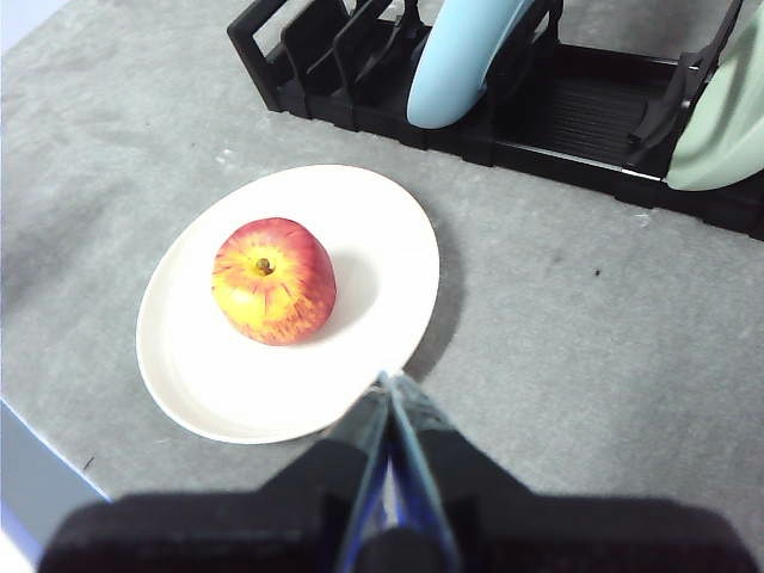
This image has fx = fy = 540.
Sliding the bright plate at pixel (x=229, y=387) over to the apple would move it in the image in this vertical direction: up.
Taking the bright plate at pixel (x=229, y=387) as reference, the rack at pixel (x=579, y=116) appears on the right side in the photo.
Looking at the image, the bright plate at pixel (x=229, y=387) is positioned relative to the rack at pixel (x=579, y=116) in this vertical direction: down.
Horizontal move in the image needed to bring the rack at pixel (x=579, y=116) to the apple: left.
